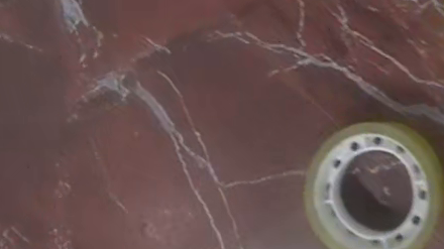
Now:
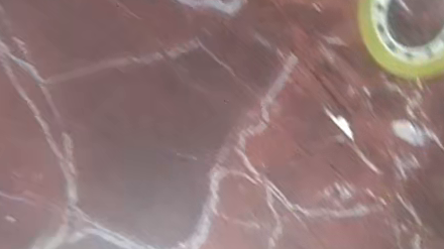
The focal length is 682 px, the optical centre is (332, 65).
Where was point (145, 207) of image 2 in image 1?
out of view
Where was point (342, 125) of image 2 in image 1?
out of view
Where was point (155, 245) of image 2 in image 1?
out of view
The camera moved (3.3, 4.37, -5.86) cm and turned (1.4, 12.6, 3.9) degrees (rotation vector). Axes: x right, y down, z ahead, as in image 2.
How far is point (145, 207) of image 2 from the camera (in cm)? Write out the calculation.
Match in image 1: out of view, so can't triangulate
Depth ≈ 28.2 cm
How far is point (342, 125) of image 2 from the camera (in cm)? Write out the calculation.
Match in image 1: out of view, so can't triangulate
Depth ≈ 27.8 cm
